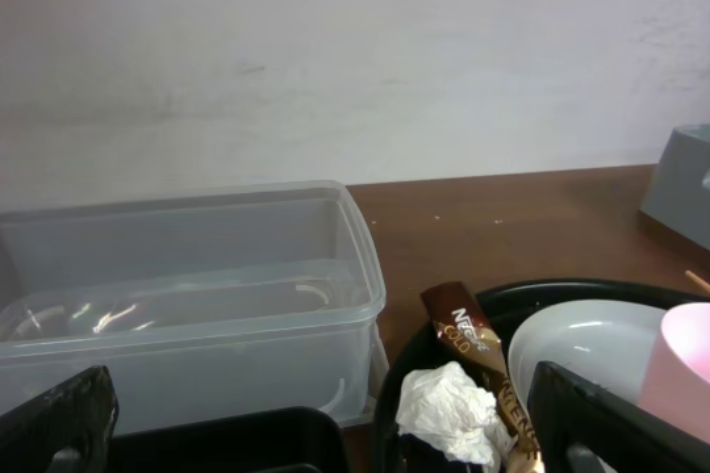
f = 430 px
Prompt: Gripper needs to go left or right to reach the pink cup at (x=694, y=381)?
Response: Right.

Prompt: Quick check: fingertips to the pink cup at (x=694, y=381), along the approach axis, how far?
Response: 0.079 metres.

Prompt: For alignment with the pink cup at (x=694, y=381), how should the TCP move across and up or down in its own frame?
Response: 0.175 metres to the right, 0.077 metres down.

